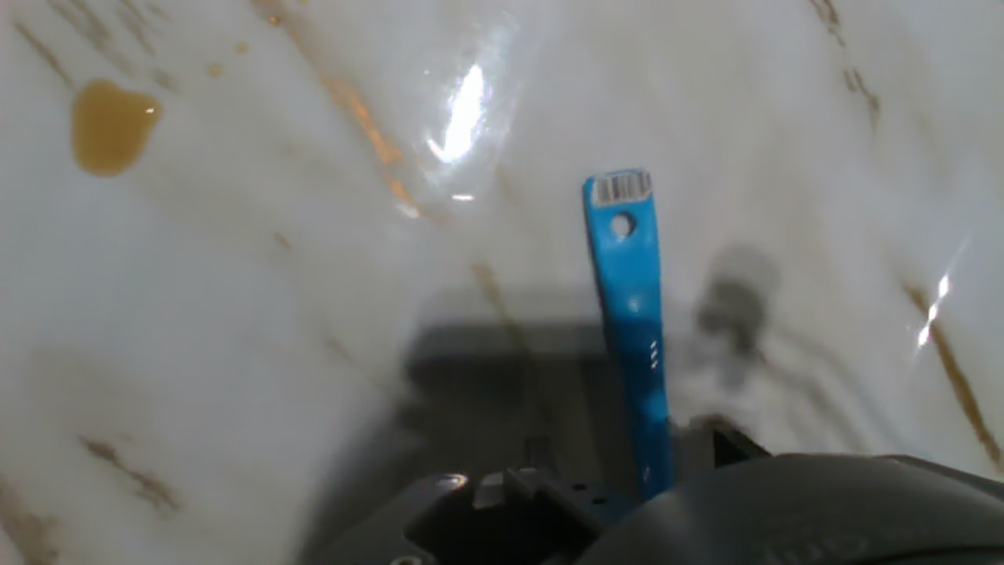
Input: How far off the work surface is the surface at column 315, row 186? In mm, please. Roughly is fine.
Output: It's 0 millimetres up.
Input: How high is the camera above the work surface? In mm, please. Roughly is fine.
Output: It's 272 millimetres up.
